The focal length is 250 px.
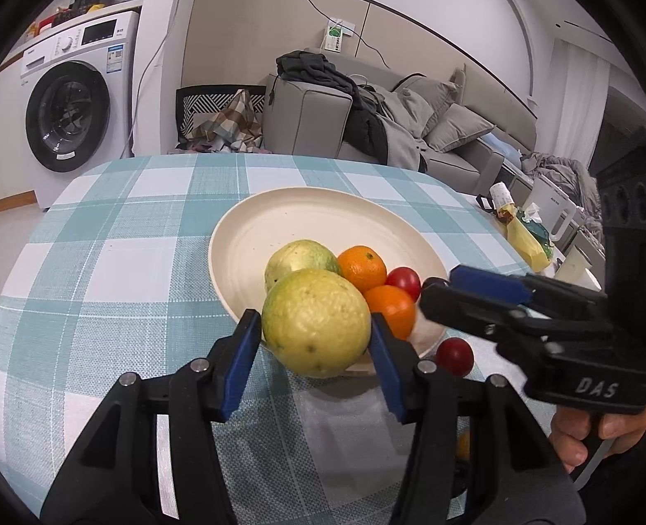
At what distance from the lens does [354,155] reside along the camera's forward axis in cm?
91.7

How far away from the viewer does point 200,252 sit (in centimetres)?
19.5

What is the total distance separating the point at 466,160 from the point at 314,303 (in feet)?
5.544

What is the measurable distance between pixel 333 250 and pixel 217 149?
4.179ft

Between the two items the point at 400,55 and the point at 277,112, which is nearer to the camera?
the point at 277,112

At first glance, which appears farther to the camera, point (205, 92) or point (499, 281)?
point (205, 92)

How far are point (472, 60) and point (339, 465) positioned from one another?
252.2 cm

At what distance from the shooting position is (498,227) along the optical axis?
25.53 inches

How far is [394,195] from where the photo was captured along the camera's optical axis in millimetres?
365

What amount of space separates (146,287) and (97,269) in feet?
0.185

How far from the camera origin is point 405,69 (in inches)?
52.57

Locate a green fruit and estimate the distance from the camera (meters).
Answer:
(300, 256), 0.144 meters

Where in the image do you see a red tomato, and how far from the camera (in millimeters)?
(403, 281), 183 millimeters

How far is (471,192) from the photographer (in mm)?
1322

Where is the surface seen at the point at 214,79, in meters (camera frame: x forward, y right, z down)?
(1.070, -0.607, -1.035)

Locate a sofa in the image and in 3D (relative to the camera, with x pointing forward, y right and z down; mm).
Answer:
[312, 116], at (757, -31, -492)

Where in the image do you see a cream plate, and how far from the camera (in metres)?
[321,194], 0.262 metres

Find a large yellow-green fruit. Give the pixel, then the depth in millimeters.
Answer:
(317, 351), 91 millimeters

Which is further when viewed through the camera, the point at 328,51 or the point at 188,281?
the point at 328,51

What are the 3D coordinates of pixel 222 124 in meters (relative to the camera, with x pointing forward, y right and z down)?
(1.138, -0.537, -0.735)

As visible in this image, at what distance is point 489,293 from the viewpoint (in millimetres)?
139

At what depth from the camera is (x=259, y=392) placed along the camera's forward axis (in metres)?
0.130
